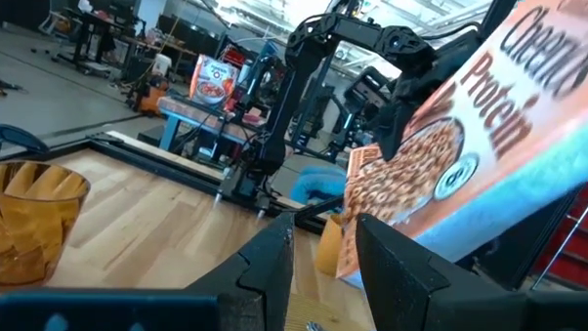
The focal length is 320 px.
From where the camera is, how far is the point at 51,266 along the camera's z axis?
1.127ft

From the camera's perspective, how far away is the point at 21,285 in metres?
0.326

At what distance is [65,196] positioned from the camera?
0.355 m

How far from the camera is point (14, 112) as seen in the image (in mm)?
2865

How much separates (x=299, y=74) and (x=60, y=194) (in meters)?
0.501

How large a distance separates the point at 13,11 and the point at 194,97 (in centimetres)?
504.2

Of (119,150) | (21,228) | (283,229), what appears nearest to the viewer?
(283,229)

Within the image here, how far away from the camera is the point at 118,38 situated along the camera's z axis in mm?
4823

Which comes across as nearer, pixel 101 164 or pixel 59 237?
pixel 59 237

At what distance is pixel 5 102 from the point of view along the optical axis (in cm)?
301.3

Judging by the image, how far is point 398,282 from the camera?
0.233 feet

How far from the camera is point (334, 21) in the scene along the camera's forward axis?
627mm

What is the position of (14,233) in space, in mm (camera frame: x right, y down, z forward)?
(-266, 65, 302)

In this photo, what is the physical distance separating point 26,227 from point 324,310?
0.397 m

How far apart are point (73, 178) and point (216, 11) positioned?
4.947 metres

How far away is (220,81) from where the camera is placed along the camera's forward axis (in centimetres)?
196.6

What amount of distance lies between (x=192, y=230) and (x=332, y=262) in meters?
0.269

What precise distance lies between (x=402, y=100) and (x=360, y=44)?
0.677ft

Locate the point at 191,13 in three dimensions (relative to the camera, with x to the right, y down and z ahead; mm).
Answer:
(-1488, -2225, 4677)

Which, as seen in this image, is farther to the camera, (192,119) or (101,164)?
(192,119)

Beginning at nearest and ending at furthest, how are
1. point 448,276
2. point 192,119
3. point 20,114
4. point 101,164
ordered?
point 448,276 → point 101,164 → point 192,119 → point 20,114

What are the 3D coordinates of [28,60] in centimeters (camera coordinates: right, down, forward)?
(-367.6, -146.2, 446.2)

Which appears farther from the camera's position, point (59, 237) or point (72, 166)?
point (72, 166)
